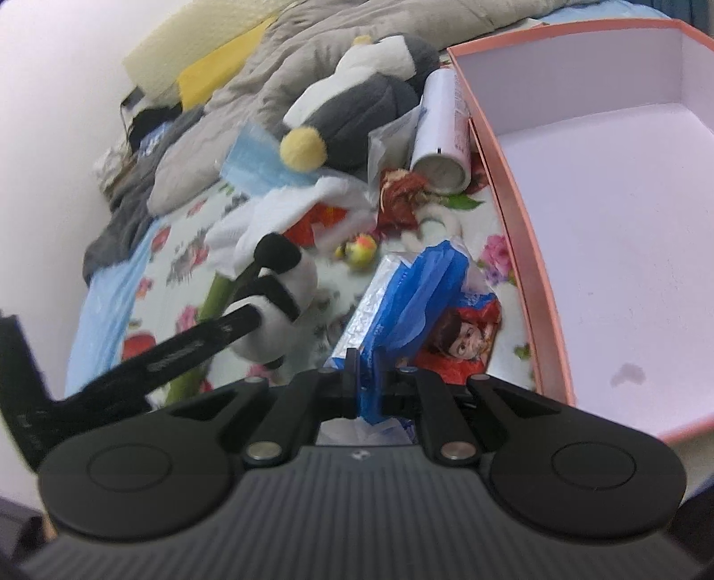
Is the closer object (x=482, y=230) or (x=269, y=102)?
(x=482, y=230)

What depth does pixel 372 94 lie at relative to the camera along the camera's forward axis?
33.7 centimetres

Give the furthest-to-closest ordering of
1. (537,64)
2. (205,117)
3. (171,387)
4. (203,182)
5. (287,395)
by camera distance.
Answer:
1. (205,117)
2. (203,182)
3. (171,387)
4. (537,64)
5. (287,395)

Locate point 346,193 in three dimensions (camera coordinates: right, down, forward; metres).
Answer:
(-0.016, -0.087, 0.333)

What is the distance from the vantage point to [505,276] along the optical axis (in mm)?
248

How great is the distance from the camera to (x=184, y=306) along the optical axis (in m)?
0.431

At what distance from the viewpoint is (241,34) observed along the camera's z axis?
4.394 feet

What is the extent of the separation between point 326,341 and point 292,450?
231 millimetres

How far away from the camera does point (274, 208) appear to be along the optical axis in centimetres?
34.4

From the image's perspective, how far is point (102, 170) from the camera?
1.381 m

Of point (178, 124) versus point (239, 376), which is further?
point (178, 124)

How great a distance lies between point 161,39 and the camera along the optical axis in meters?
1.222

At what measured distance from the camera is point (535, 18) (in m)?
0.460

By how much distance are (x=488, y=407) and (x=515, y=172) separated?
0.929 ft

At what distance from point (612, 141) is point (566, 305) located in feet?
0.671

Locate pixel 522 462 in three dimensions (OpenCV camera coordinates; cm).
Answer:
(3.2, 3.7, 5.3)

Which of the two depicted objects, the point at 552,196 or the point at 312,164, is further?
the point at 312,164

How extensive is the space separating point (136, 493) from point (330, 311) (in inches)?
10.66

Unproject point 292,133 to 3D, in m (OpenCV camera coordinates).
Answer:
(-0.071, -0.150, 0.317)

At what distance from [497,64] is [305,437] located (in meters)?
0.344

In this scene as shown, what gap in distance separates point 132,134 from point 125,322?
157.3 cm

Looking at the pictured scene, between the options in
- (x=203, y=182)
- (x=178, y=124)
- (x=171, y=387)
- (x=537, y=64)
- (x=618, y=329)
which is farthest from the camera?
(x=178, y=124)

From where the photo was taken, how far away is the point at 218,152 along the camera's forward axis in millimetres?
594
